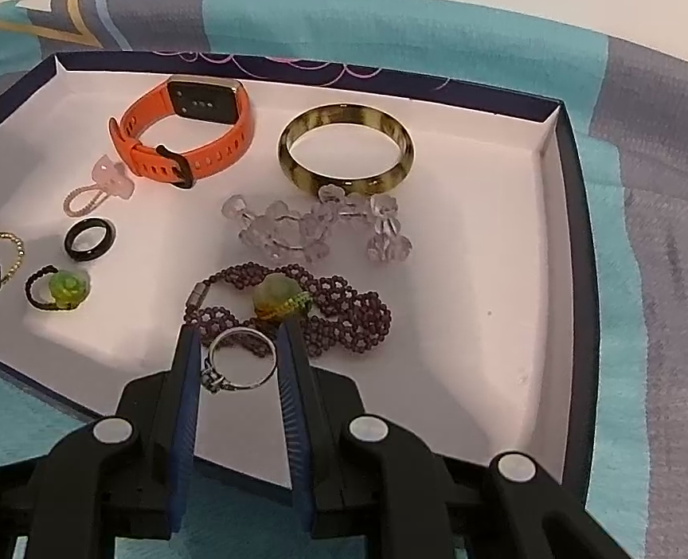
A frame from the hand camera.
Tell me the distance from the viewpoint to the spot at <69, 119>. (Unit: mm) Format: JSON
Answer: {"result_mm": 243}
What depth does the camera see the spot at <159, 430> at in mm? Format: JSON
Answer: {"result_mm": 81}
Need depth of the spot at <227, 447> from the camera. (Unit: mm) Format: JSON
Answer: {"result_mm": 142}
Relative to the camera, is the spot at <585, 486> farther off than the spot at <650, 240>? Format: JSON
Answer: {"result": false}
